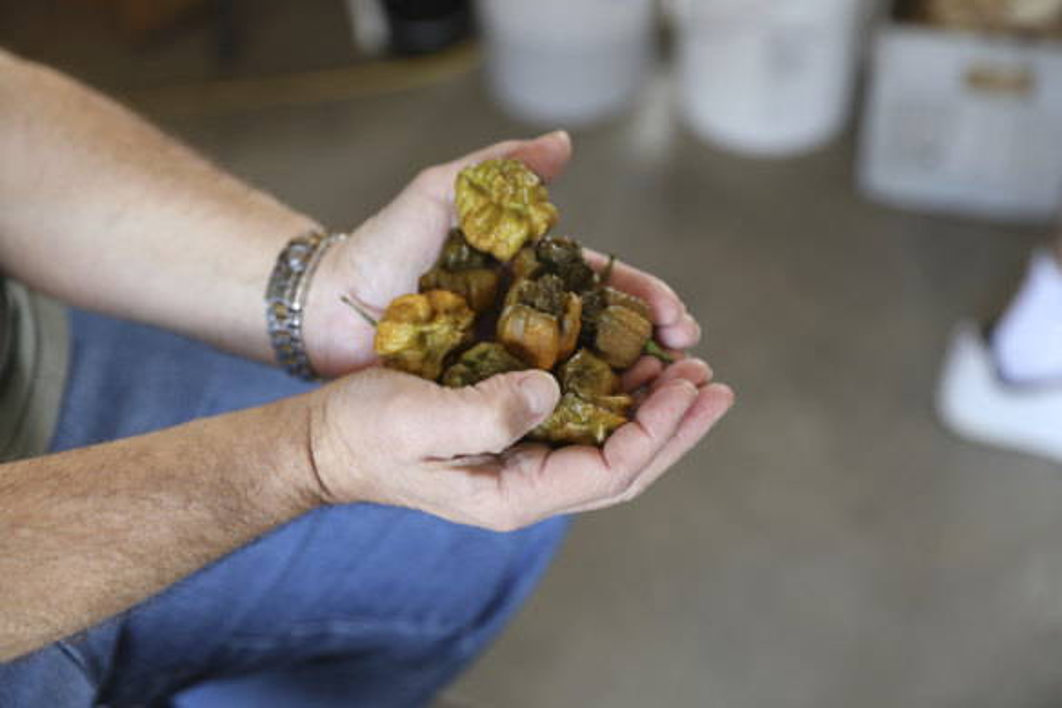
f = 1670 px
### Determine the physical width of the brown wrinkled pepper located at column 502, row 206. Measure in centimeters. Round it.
4

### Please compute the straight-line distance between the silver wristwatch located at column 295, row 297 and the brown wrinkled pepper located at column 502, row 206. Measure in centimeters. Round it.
11

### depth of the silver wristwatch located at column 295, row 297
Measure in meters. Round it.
0.71

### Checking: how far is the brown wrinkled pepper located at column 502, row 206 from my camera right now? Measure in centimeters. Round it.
66

